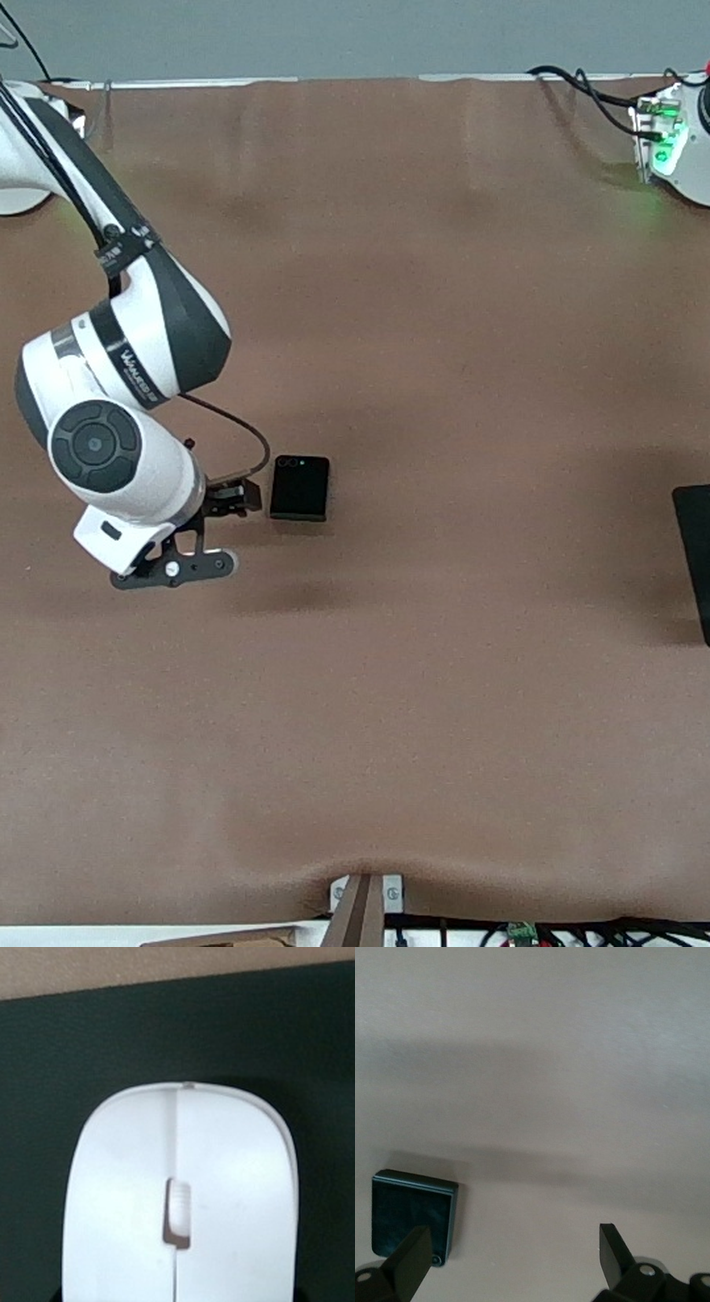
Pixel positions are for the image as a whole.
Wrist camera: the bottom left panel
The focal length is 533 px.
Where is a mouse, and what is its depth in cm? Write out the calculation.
Pixel: (181, 1262)
Endpoints: (62, 1268), (293, 1268)
Size in the image = 293 − 62 = 231 px
Physical size ≈ 5.4 cm
Depth = focal length × physical size / size in the image = 533 × 5.4 / 231 = 12.5 cm
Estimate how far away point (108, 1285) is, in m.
0.124
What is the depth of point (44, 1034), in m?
0.158
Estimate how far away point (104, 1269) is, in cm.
12.3
